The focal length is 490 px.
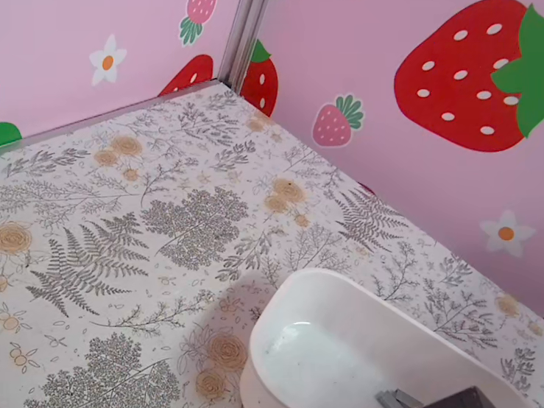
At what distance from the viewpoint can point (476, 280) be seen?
0.69 m

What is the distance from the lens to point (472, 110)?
0.73m

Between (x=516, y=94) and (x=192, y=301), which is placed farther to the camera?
(x=516, y=94)

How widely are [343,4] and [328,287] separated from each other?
1.466 ft

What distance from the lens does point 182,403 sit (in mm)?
398

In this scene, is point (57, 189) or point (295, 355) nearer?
point (295, 355)

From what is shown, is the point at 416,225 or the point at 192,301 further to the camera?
the point at 416,225

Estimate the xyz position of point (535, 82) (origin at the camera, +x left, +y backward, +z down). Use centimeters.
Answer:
(-30.0, -68.2, -12.5)

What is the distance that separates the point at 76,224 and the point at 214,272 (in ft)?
0.51

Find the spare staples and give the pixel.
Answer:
[393,404]

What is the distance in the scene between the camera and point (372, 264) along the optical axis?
0.64m

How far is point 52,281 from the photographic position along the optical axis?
43.6 cm

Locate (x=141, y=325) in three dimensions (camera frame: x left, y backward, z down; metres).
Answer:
(0.123, -0.439, 0.108)

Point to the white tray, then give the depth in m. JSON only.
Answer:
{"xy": [302, 284], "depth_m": 0.474}

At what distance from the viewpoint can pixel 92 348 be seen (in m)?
0.40

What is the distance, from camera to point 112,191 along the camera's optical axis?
559mm

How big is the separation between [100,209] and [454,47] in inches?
19.27

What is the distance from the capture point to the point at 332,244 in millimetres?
634

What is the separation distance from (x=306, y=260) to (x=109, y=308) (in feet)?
0.82
